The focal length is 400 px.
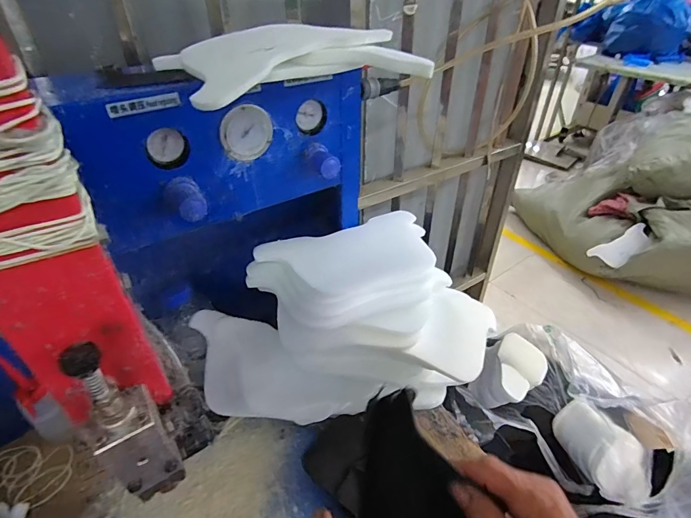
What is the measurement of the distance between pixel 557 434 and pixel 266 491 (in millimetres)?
572

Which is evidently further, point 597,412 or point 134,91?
point 597,412

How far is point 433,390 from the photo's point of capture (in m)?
0.555

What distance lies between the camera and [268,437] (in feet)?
1.822

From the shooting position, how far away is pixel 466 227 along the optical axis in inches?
42.06

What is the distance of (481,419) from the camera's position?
28.59 inches

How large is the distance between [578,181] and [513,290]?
0.756 m

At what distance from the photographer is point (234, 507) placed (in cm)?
48.2

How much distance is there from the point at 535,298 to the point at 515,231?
1.561ft

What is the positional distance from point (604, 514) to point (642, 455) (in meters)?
0.123

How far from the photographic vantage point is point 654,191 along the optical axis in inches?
66.14

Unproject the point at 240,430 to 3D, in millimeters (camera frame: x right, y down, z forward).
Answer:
(-152, 246, 572)

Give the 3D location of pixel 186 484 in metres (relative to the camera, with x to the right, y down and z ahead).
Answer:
(-0.203, 0.288, 0.509)

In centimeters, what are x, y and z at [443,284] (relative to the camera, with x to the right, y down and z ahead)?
(13.8, 3.7, 56.2)

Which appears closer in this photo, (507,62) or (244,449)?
(244,449)

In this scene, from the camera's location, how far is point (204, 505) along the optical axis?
483mm

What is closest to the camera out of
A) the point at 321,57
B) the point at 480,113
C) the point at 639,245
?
the point at 321,57

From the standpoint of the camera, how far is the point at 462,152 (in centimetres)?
86.3

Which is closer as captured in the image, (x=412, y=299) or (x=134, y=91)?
(x=134, y=91)

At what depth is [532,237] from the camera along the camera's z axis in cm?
200.6

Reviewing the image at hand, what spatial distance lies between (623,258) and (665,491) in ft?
3.975

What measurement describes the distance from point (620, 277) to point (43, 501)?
194.9cm

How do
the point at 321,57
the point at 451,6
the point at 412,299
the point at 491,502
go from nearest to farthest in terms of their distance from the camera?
1. the point at 491,502
2. the point at 321,57
3. the point at 412,299
4. the point at 451,6
